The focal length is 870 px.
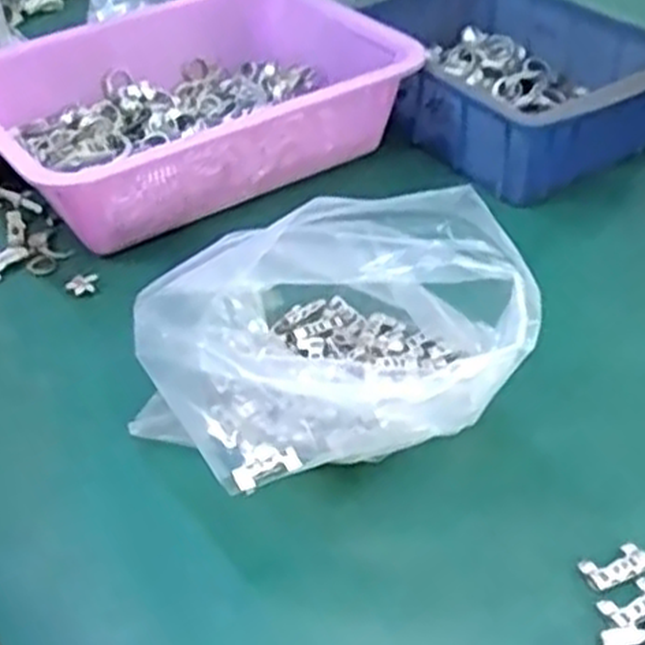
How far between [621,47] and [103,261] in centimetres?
43.4

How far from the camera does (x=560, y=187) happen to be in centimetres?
62.7

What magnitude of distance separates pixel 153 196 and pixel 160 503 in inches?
8.93

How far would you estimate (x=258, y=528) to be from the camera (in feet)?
1.352

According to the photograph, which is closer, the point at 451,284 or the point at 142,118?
the point at 451,284

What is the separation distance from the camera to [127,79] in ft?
2.327

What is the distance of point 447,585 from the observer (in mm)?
388

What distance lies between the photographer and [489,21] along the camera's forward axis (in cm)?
78.2

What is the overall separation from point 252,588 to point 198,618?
0.027 meters

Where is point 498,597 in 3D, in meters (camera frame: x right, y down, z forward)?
(0.077, 0.121, 0.382)

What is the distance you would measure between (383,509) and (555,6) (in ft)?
1.672

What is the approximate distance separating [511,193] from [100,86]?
339mm

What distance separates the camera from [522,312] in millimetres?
372

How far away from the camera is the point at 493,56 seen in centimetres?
72.6

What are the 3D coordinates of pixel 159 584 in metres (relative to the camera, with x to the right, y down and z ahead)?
(-0.075, 0.120, 0.391)

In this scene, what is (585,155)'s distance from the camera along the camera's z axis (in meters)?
0.628

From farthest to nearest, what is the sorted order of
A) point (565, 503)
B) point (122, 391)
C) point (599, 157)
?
point (599, 157)
point (122, 391)
point (565, 503)

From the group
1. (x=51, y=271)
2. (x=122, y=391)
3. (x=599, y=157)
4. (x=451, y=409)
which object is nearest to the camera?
(x=451, y=409)

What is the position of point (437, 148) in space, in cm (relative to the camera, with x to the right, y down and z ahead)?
(8.8, -13.3, 67.9)

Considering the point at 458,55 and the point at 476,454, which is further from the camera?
the point at 458,55

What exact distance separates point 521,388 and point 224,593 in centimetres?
20.0

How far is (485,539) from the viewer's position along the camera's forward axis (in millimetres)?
407

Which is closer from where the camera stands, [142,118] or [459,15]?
[142,118]
